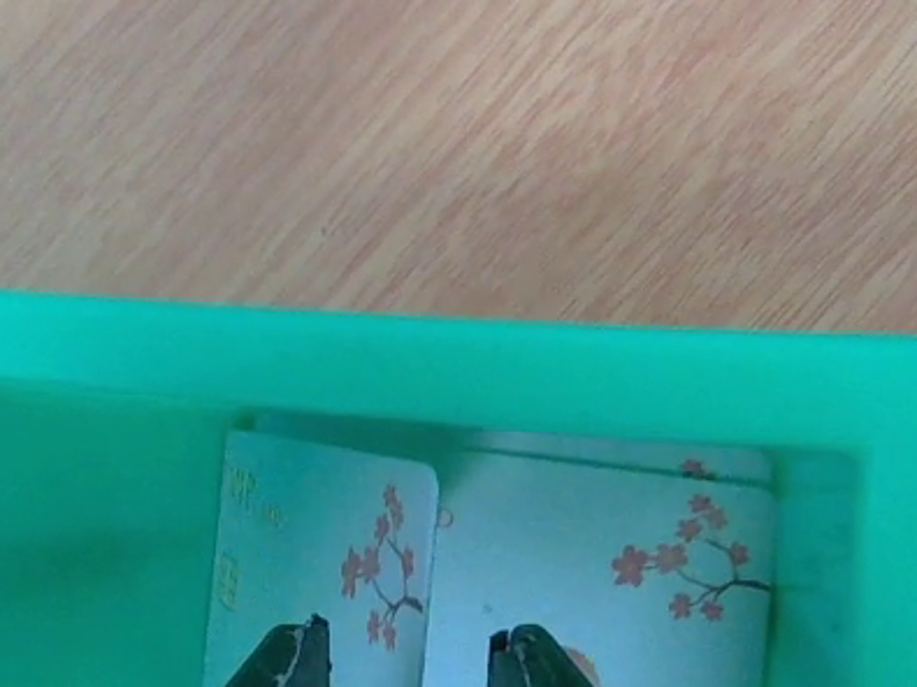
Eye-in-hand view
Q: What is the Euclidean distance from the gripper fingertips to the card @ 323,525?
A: 1.8 inches
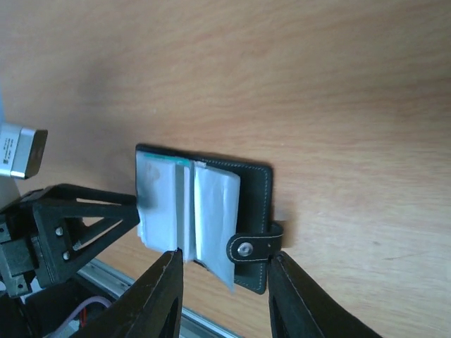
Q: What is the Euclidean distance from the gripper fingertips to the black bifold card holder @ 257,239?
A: 3.4 inches
